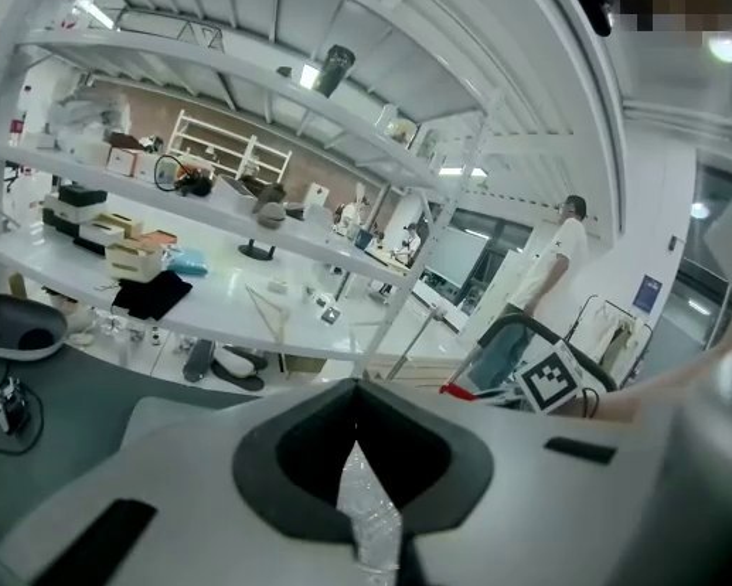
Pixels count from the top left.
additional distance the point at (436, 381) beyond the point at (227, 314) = 4 ft
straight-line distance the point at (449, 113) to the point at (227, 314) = 5 ft
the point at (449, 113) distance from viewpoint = 3 ft
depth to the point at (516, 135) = 6 ft
